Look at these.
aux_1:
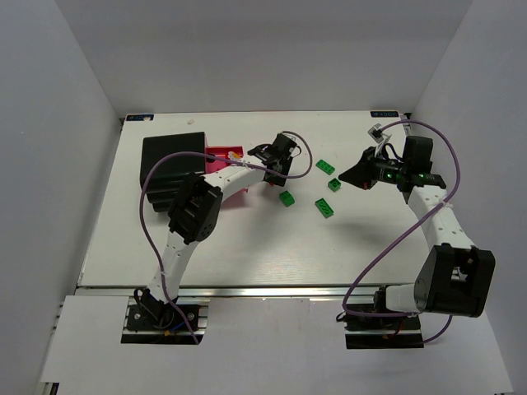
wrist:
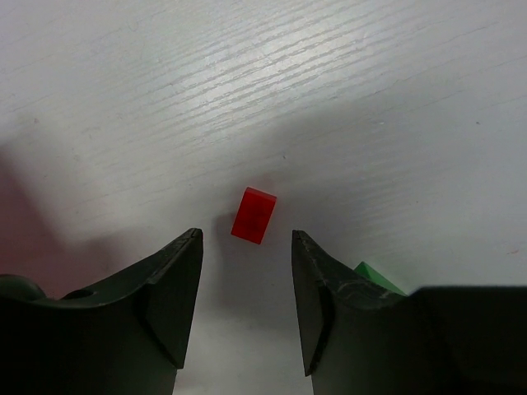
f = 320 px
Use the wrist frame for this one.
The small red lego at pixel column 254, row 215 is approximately 16 millimeters in width.
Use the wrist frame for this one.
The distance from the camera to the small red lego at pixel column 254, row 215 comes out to 159 millimeters.
